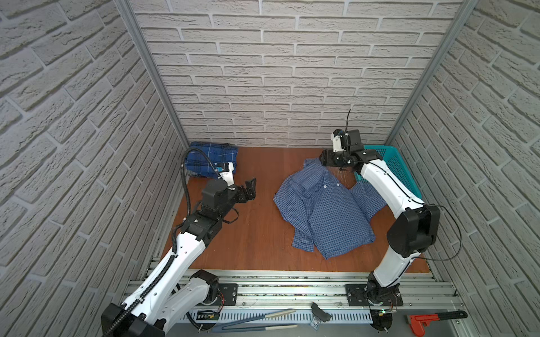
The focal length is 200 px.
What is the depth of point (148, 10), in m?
0.739
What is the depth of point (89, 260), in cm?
60.2
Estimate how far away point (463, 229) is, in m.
0.739
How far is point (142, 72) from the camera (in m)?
0.847
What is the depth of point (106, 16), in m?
0.662
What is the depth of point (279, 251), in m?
0.856
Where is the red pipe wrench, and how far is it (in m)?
(416, 322), 0.693 m
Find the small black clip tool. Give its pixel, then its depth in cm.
(319, 315), 70.7 cm
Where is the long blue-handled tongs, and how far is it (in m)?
(221, 328), 0.677 m
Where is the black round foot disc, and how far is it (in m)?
(382, 322), 0.714 m
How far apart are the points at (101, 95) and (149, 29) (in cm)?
35.4
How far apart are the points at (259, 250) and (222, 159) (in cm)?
50.7
